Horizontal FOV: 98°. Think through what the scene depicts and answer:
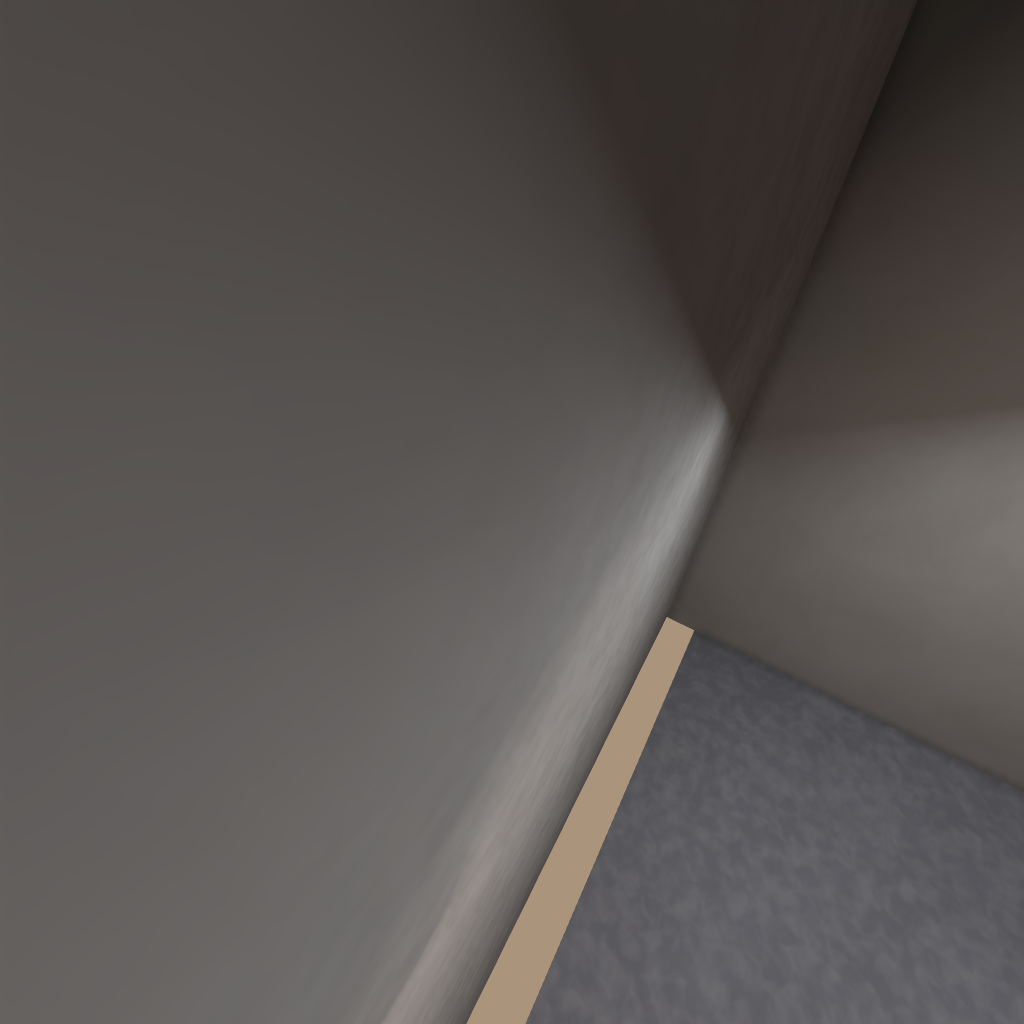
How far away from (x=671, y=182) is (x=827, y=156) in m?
0.598

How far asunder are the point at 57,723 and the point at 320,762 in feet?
0.248

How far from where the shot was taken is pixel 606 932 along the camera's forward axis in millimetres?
1291

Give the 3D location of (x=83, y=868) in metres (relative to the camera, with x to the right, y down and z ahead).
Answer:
(-0.076, 0.064, 0.079)

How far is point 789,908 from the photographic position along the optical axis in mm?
1325

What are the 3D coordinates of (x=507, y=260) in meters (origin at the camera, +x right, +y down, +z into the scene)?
(-0.001, -0.064, 0.112)

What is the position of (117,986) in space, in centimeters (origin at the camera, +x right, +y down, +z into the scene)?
(-8.6, 10.3, 9.6)

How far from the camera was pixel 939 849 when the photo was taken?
1.425 meters

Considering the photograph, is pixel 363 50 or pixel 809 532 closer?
pixel 363 50

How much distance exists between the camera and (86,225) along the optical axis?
4.9 centimetres

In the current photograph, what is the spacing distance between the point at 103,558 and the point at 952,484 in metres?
1.620

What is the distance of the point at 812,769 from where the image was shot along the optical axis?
5.240ft

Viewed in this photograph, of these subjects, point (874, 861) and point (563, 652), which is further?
point (874, 861)

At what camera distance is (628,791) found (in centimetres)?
155.2

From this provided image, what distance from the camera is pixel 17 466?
52 mm

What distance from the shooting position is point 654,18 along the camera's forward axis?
0.412 ft

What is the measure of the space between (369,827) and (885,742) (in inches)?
87.22

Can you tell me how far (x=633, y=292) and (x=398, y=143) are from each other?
140 mm

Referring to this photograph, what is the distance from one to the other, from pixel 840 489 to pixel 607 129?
1515 millimetres

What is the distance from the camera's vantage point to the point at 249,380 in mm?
70

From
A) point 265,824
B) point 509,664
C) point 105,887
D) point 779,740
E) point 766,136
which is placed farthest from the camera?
point 779,740

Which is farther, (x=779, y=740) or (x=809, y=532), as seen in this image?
(x=779, y=740)

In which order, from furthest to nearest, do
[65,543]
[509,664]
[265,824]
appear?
[509,664] > [265,824] > [65,543]
